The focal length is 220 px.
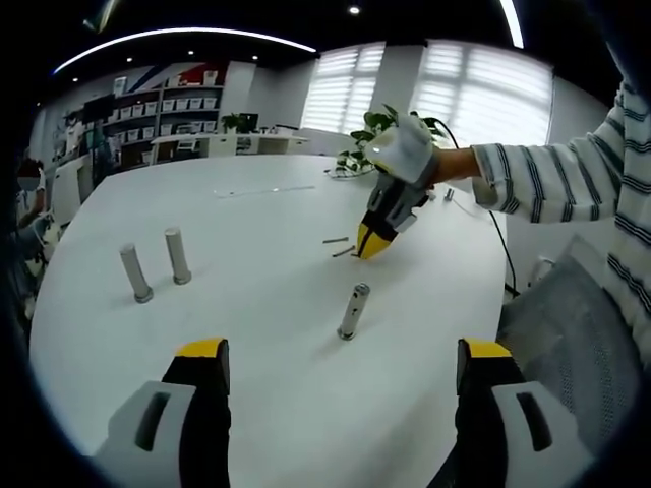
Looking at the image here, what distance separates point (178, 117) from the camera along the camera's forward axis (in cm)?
296.4

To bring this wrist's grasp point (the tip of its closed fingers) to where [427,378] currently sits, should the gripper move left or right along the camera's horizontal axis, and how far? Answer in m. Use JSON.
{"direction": "right", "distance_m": 0.084}

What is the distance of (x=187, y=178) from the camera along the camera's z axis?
524 millimetres

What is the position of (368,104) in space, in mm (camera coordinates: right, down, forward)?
(448, -2145, 2662)

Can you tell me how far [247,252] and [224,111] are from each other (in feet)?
17.07

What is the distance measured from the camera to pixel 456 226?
0.64 m

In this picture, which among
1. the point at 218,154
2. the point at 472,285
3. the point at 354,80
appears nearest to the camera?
the point at 472,285

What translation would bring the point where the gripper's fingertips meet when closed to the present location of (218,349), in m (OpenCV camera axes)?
(-0.061, -0.010, -0.032)

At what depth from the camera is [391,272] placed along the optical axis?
0.32m

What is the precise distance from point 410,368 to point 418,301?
0.11 metres

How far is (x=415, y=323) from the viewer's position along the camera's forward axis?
0.23 metres

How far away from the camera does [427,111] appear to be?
2071 mm

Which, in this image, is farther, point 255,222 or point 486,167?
point 255,222

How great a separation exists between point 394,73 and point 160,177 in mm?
3045

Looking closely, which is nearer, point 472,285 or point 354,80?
point 472,285

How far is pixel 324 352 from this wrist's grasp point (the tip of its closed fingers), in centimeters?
7.9

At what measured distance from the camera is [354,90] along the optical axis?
2.76 meters

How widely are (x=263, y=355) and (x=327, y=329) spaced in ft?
0.23

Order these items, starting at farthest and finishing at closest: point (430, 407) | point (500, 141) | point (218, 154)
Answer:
point (218, 154) → point (500, 141) → point (430, 407)

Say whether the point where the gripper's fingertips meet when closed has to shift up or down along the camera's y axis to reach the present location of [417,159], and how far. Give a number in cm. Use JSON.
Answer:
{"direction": "up", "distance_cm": 15.9}

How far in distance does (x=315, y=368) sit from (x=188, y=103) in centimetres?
529.1

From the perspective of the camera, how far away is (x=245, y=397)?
0.414 ft

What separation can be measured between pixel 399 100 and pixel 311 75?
2244 millimetres

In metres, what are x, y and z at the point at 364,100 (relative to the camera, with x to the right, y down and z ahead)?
(0.394, -2.247, 2.686)

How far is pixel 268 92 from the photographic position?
4.13m

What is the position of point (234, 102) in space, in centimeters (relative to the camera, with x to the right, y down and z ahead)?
(-239.5, -336.6, 367.8)

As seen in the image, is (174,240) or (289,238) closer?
(174,240)
